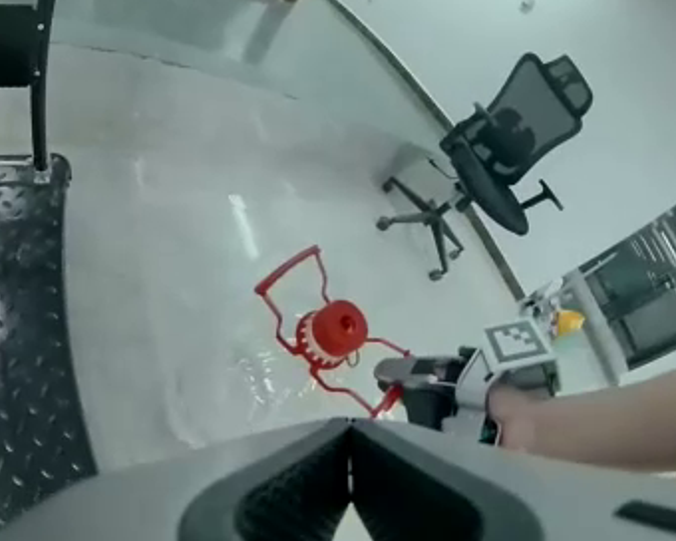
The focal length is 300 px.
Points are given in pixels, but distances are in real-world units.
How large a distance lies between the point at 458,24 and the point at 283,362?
3221 mm

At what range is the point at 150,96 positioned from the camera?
0.80m

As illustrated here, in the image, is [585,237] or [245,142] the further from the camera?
[585,237]

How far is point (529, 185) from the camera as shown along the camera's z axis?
2041mm

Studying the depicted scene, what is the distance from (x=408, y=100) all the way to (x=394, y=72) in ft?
2.02

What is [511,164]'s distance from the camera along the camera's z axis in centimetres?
147.6

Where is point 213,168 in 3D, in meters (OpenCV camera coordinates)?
(-0.454, -0.374, 1.030)

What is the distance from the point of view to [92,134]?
0.76 meters

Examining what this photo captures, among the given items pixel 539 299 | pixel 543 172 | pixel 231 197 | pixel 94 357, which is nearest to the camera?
pixel 94 357

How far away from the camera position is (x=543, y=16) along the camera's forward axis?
5.594ft

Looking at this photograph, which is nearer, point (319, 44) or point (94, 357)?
point (94, 357)

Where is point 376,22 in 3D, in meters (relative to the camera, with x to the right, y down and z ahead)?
(0.426, -2.889, 2.910)

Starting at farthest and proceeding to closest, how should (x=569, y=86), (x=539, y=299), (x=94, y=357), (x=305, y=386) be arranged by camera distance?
1. (x=539, y=299)
2. (x=569, y=86)
3. (x=305, y=386)
4. (x=94, y=357)

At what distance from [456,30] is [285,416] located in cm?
331.1

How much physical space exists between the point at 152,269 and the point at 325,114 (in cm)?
91.5

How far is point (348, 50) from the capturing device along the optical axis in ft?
7.10

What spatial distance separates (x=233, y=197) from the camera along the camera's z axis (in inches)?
40.26

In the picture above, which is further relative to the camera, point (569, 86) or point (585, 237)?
point (585, 237)

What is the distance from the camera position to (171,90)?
2.698ft

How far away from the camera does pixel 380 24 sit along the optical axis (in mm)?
2873

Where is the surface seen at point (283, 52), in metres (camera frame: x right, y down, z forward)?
(-0.285, -1.104, 1.327)

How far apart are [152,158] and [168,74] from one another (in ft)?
0.90

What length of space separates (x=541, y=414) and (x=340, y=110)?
1361mm
